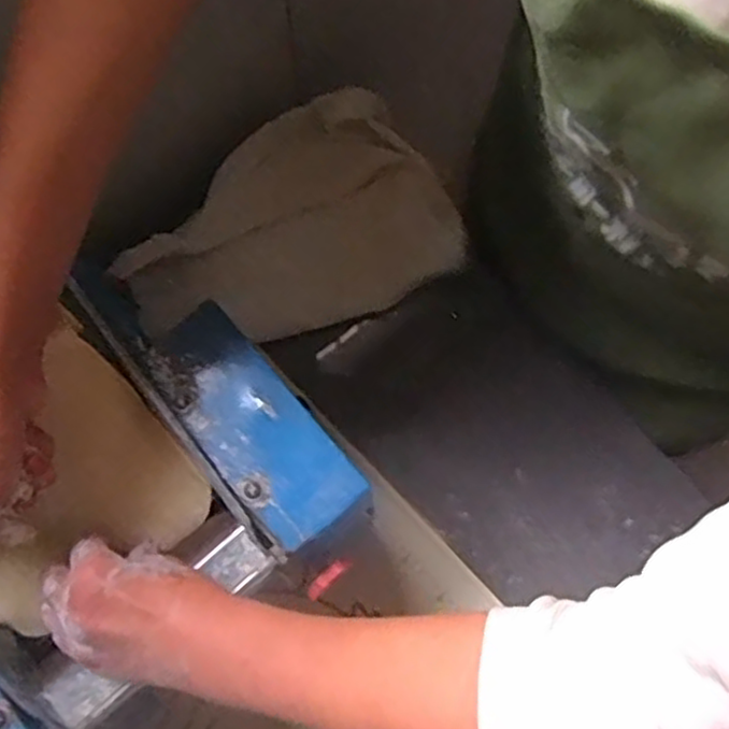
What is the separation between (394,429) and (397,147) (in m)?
0.302

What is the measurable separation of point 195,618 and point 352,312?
449mm

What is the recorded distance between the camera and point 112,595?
421 millimetres

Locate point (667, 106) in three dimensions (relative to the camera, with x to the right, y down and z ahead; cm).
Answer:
(9.5, -8.1, 23.7)

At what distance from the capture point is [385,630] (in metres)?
0.348

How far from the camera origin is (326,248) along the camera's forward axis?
2.650 ft

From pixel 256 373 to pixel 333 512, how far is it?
10.8 cm

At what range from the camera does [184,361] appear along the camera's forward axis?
512mm

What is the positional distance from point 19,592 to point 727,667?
17.31 inches

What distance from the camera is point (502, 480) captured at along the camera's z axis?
0.762m

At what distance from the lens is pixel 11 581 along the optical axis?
50.1 cm

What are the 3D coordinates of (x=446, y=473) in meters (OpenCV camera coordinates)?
(0.084, 0.111, 0.766)

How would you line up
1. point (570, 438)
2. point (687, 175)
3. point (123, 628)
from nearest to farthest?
point (687, 175) < point (123, 628) < point (570, 438)

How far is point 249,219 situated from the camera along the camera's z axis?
79.5 cm

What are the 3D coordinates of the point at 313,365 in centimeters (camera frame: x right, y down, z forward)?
(-5.4, 0.1, 78.9)

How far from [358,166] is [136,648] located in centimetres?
55.1

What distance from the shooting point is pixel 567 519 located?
0.738 metres

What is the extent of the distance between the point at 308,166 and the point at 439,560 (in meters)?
0.429

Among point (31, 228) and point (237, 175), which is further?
point (237, 175)

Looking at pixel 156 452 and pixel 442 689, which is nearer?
pixel 442 689

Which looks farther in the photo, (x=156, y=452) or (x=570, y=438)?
(x=570, y=438)

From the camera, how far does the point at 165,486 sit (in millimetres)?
519

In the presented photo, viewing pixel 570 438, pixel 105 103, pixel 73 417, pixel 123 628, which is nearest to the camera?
pixel 105 103
